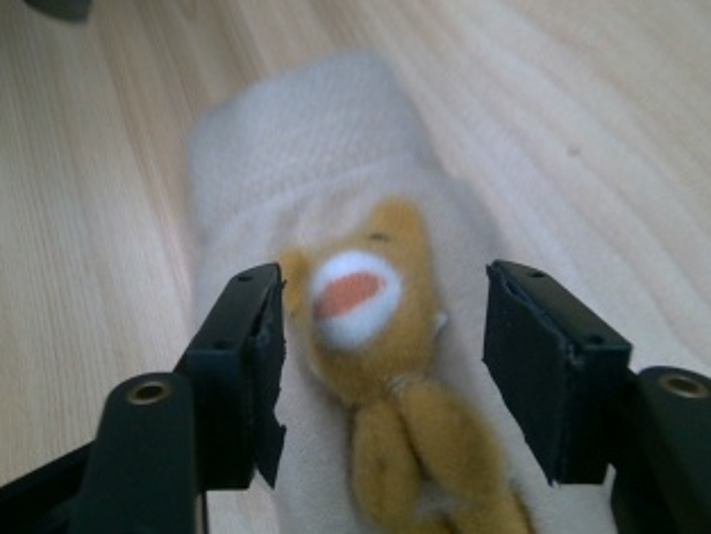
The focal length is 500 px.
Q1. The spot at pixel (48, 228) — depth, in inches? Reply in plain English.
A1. The camera sees the spot at pixel (48, 228) at a depth of 7.4 inches.

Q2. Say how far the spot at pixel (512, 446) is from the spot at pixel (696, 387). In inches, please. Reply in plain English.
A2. The spot at pixel (696, 387) lies at a distance from the spot at pixel (512, 446) of about 1.6 inches.

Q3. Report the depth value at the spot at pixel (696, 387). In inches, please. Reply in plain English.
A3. The spot at pixel (696, 387) is at a depth of 2.6 inches.

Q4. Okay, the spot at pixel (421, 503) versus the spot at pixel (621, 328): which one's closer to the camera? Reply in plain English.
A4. For the spot at pixel (421, 503) versus the spot at pixel (621, 328), closer to the camera is the spot at pixel (421, 503).

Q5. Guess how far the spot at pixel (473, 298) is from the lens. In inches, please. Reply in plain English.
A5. In camera coordinates, the spot at pixel (473, 298) has a depth of 4.3 inches.

